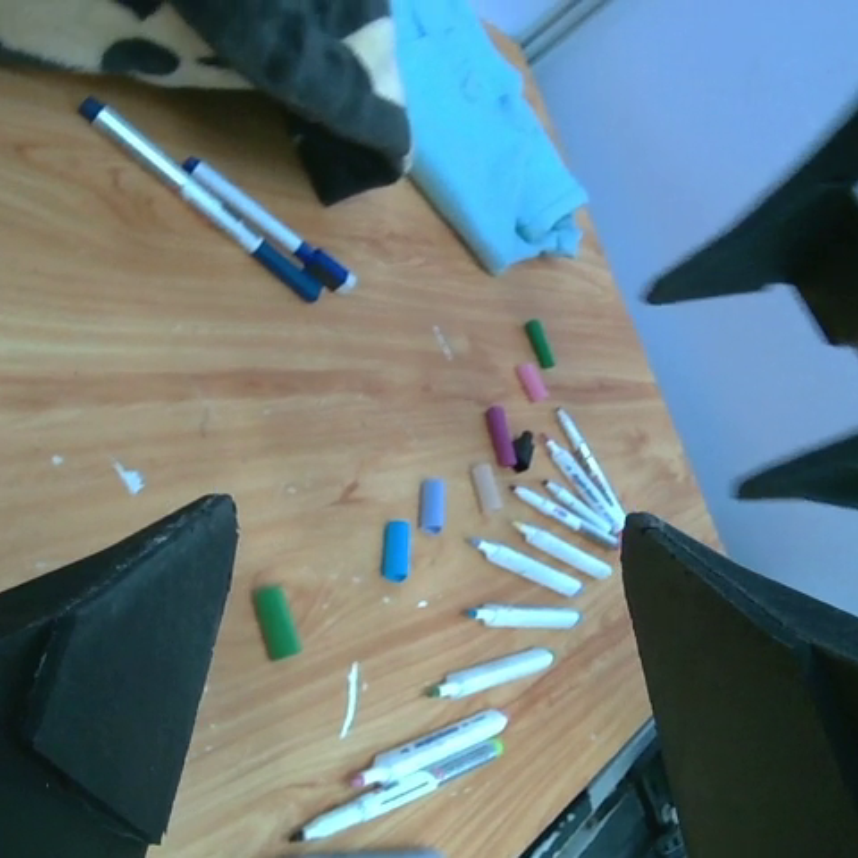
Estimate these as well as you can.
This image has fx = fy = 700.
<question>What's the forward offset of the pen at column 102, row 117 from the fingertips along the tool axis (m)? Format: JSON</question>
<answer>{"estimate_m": 0.23}</answer>
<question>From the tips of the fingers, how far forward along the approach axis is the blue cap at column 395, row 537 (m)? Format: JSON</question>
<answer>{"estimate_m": 0.11}</answer>
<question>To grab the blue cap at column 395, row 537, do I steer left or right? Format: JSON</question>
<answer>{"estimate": "left"}</answer>
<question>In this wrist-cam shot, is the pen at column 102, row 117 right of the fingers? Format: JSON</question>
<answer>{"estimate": false}</answer>
